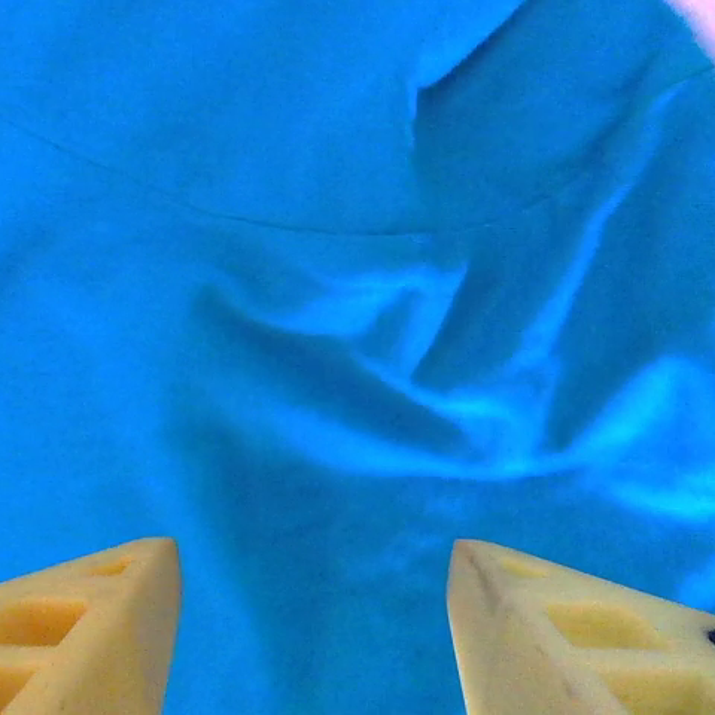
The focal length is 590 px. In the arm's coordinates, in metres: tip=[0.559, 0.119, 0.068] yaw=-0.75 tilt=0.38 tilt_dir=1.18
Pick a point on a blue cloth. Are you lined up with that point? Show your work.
Blue cloth: at (318, 291)
Going straight down, the gripper lands at: (339, 485)
Offset right in the picture ≈ -0.006 m
Offset up in the picture ≈ 0.044 m
Picture right, in the arm's axes = (cos(yaw), sin(yaw)) = (cos(-0.75), sin(-0.75)) = (0.732, -0.682)
Picture up, in the arm's axes = (-sin(yaw), cos(yaw)) = (0.682, 0.732)
Move = offset right · picture right + offset up · picture up = -0.006 · (0.732, -0.682) + 0.044 · (0.682, 0.732) = (0.026, 0.036) m
Goal = tip + move = (0.559, 0.119) + (0.026, 0.036) = (0.585, 0.155) m
Distance to move = √(0.026² + 0.036²) = 0.044 m
Lined up (within 0.02 m)? 0.044 ≥ 0.02, so no
